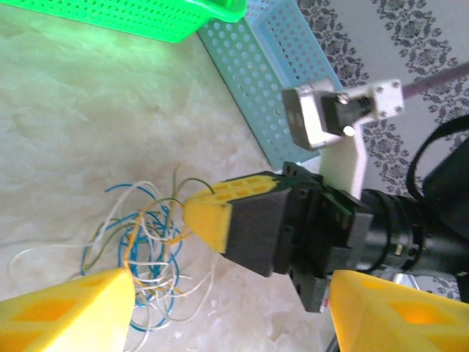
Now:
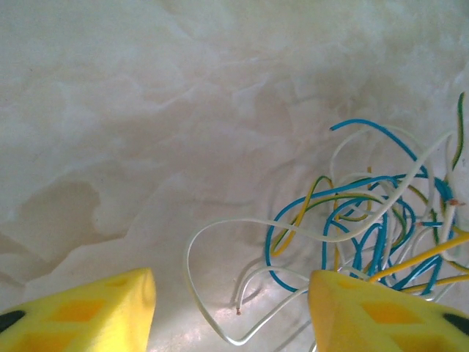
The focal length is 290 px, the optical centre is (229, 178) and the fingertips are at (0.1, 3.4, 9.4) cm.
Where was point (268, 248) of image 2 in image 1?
[83, 262]
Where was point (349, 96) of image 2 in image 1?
[150, 173]
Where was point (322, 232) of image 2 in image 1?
[118, 249]
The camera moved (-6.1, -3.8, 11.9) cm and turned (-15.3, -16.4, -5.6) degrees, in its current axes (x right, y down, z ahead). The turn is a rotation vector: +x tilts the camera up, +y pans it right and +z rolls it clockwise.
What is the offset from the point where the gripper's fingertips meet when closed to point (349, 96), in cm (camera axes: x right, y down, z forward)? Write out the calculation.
Same point in image 1: (150, 173)
Lens distortion: small
Corrected for the turn = (150, 173) rotated by (15.3, 16.4, 5.6) degrees = (238, 91)
Parallax in x = 238 - 349 = -111 px
Pixels from centre = 238 - 229 = 9 px
Depth = (focal length × move right - pixels from centre × move ahead) / parallax = (290 × (-6.1) - 9 × 11.9) / (-111) = (-1769 - 107.1) / (-111) = -1876.1 / (-111) = 16.9 cm
Right of the camera = (x - centre x) × depth / focal length = (349 - 229) × 16.9 / 290 = 7.0 cm
Down from the camera = (y - centre y) × depth / focal length = (96 - 178) × 16.9 / 290 = -4.8 cm
From the fingertips = (right, down, depth) - fingertips = (7.0, -4.8, 16.9) - (0.1, 3.4, 9.4) = (6.9, -8.2, 7.5) cm
Between the fingers? no
